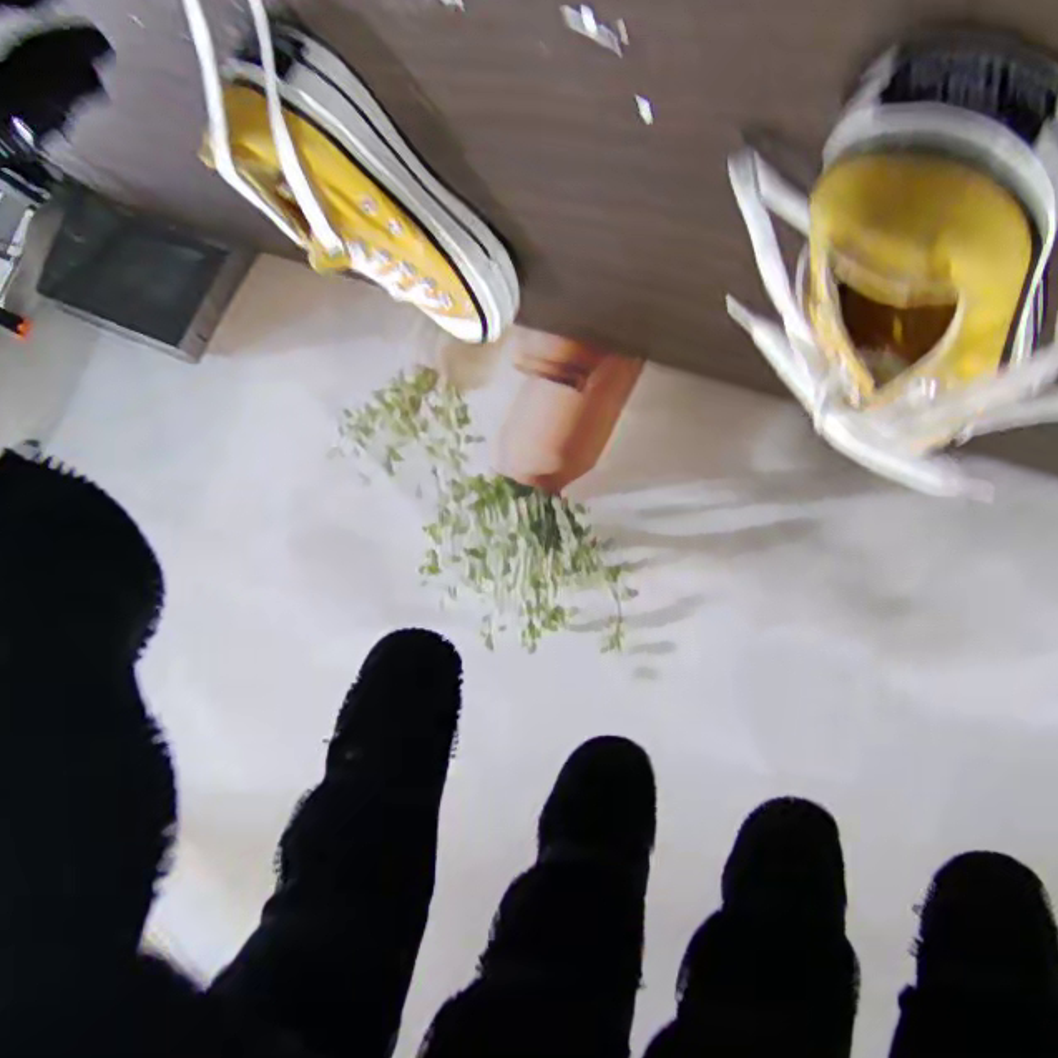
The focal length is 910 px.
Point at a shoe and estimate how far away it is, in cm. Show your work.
Location: (309, 148)
Edge pixels: (232, 186), (357, 77)
Apparent size = sqrt((357 - 232)^2 + (186 - 77)^2) = 166 px
Real size: about 8.1 cm
Distance = focal length * real size / apparent size = 910 * 8.1 / 166 = 44.4 cm
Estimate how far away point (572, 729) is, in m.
0.554
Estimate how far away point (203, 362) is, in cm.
78.3
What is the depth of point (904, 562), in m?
0.487
